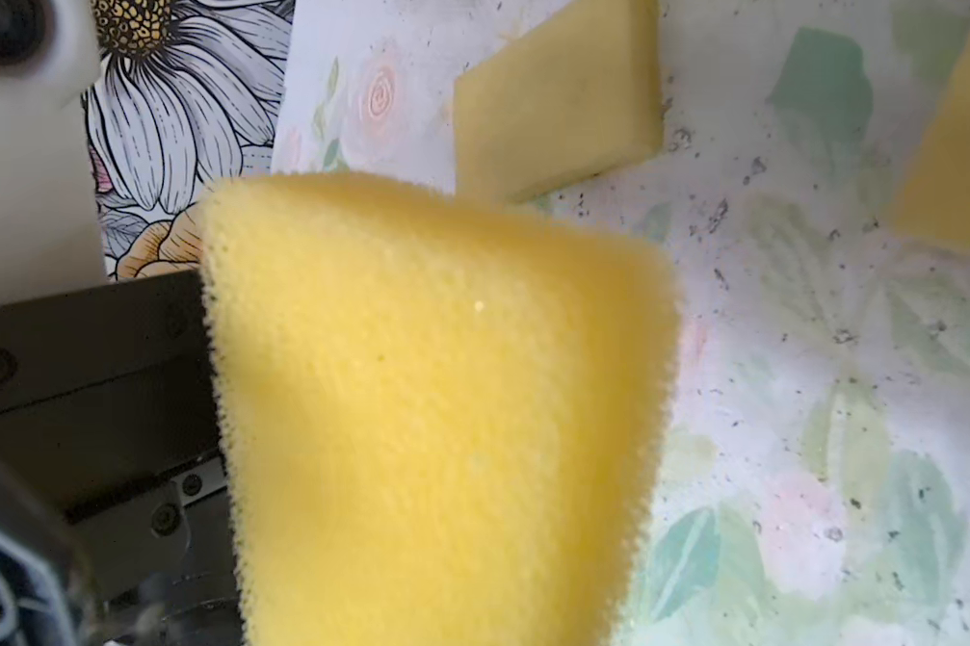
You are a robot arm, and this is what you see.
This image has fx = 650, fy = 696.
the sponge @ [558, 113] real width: 75 millimetres
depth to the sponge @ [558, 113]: 289 millimetres
